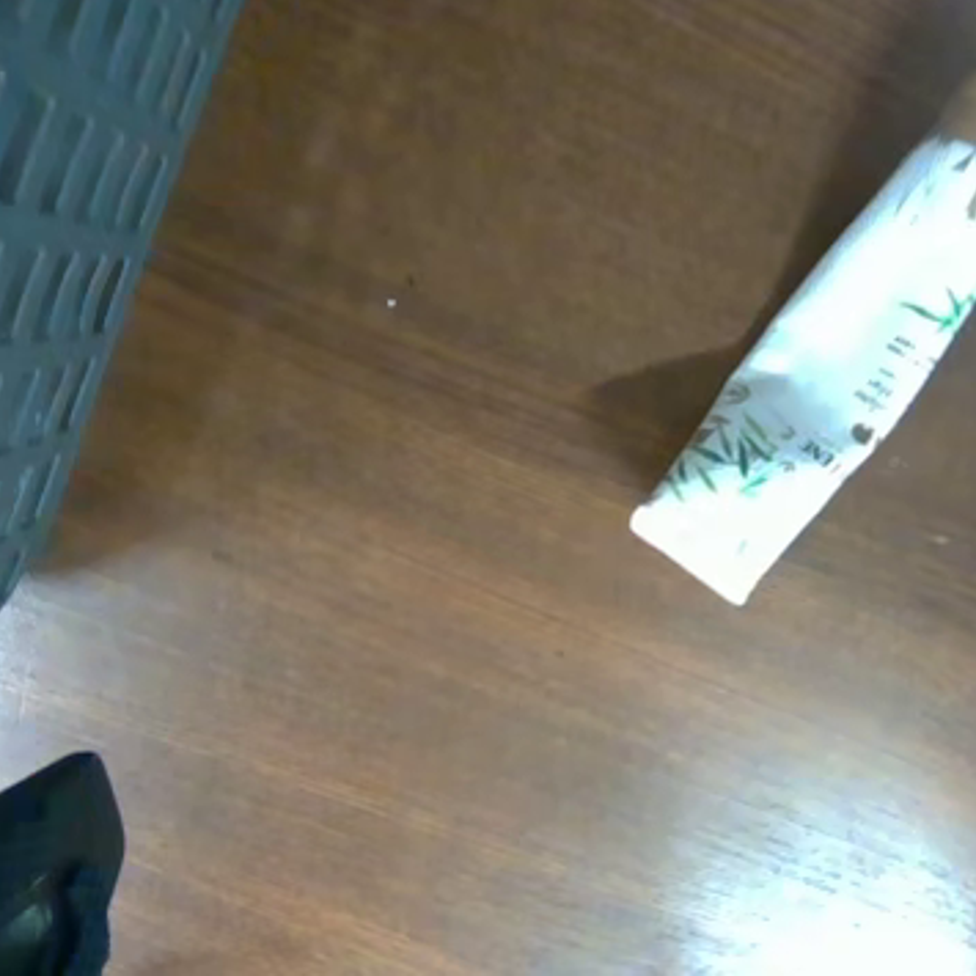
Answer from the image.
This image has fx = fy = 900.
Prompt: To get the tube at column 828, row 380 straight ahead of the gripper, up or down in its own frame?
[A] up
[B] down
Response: B

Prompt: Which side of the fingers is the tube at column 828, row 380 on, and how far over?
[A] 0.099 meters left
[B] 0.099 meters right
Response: B

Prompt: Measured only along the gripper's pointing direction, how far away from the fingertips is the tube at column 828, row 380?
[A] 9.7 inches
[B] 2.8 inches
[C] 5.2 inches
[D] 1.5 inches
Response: A

